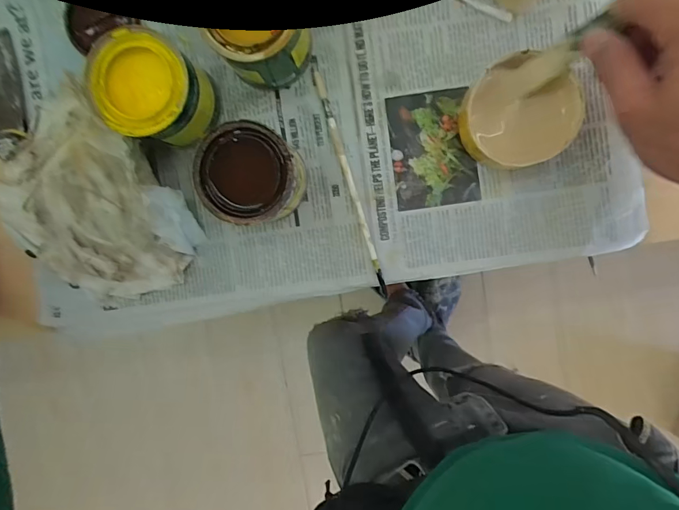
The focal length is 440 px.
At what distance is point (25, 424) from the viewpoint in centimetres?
84.6

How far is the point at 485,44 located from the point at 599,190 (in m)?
0.15

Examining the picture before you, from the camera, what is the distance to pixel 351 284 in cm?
37.3

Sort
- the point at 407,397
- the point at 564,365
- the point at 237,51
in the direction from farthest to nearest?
the point at 564,365 → the point at 407,397 → the point at 237,51

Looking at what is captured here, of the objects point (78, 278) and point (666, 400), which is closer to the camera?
point (78, 278)

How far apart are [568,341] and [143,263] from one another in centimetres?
115.2

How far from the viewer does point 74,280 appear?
37.3 cm

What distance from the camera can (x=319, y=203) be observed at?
0.38 metres

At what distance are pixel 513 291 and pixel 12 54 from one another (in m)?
1.17

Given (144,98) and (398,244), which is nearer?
(144,98)

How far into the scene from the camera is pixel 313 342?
0.72 m

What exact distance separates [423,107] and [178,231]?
22.8cm

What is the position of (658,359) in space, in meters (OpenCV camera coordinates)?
(0.910, 0.297, 1.243)

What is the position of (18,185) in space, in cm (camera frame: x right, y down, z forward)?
(-25.4, -5.5, 34.5)

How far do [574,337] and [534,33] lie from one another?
103.4cm

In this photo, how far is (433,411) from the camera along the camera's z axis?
1.687 feet

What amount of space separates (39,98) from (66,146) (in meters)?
0.05

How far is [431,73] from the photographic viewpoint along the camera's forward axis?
14.22 inches

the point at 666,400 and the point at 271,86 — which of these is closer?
the point at 271,86

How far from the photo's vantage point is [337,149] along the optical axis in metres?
0.37

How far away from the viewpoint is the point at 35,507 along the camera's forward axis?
3.063 feet

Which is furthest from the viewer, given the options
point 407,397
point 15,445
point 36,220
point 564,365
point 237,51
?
point 564,365

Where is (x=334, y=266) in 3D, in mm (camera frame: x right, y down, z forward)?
(-4, 10, 380)
